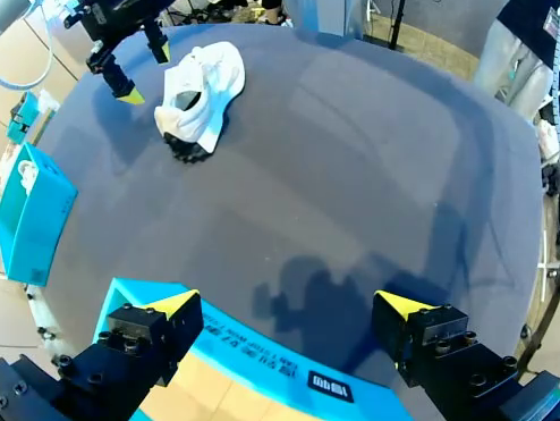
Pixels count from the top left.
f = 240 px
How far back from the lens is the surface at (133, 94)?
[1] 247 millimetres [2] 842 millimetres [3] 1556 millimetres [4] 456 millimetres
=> 1
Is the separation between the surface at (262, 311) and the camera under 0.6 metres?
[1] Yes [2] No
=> 1
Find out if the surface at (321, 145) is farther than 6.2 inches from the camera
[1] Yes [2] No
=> 1
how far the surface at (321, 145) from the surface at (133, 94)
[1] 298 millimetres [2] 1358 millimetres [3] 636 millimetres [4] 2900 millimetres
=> 1
